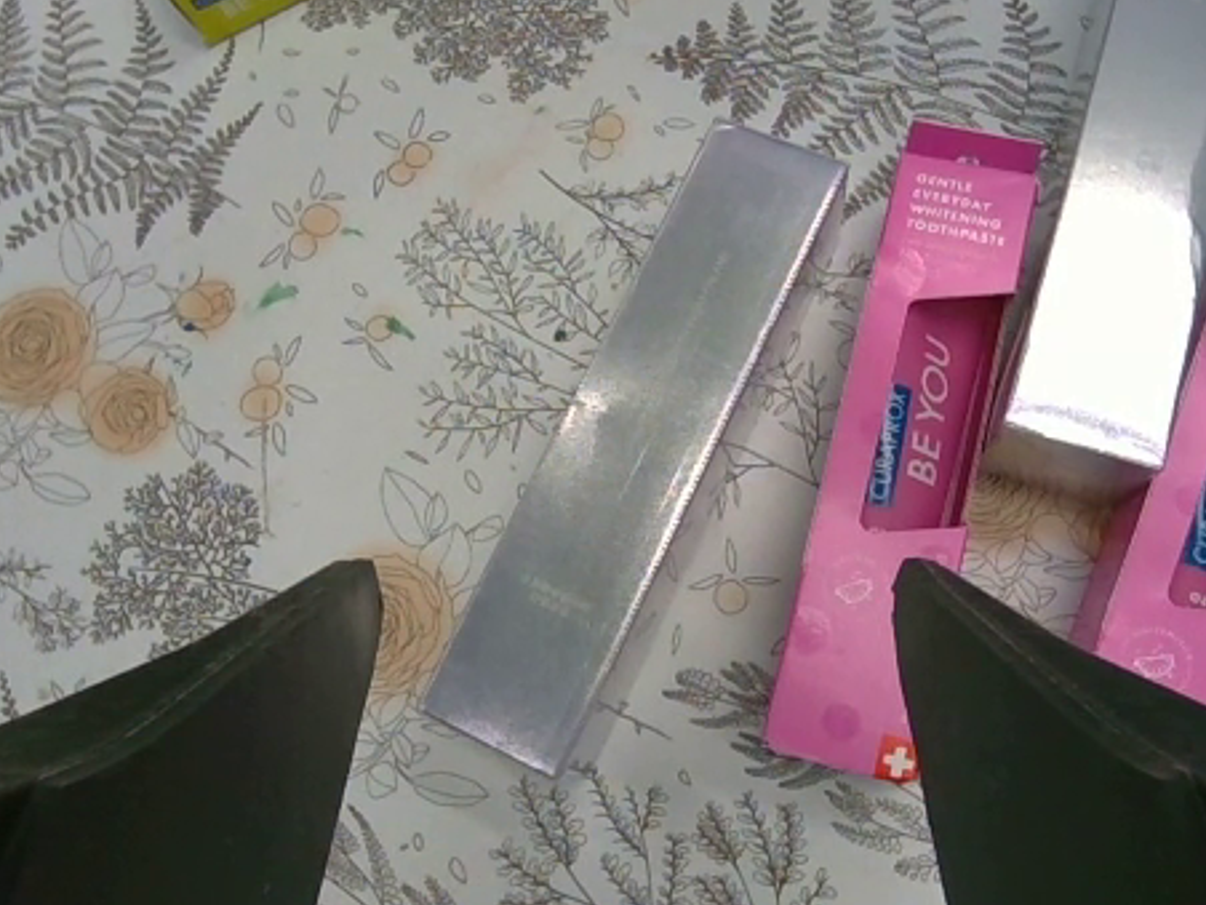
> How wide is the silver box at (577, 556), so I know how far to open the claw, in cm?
3.6
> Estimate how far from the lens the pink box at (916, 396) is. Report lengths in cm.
26.6
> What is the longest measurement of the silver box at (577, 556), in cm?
16.4
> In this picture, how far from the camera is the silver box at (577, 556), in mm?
247
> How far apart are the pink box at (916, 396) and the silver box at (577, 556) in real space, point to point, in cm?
9.5
